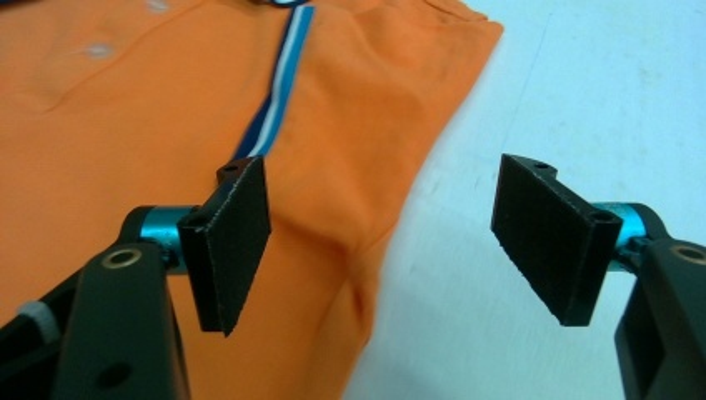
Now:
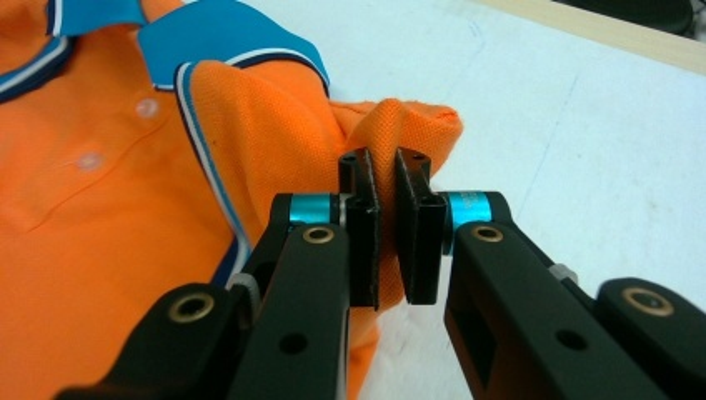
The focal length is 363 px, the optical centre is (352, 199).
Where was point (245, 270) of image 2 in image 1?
on the gripper
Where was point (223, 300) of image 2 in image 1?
on the gripper
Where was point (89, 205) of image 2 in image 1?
[104, 89]
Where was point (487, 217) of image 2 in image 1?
on the gripper
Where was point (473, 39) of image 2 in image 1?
out of view
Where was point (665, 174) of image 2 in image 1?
[652, 49]
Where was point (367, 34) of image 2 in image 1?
out of view
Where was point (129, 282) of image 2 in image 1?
[156, 149]
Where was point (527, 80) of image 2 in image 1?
out of view
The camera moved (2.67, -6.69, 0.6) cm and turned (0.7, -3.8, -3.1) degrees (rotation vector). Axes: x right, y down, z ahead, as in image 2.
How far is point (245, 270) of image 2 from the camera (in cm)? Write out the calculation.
Same point in image 1: it moves with the camera, so can't triangulate
Depth: about 7.3 cm
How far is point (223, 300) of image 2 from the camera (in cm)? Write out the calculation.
Same point in image 1: it moves with the camera, so can't triangulate
Depth: about 6.0 cm
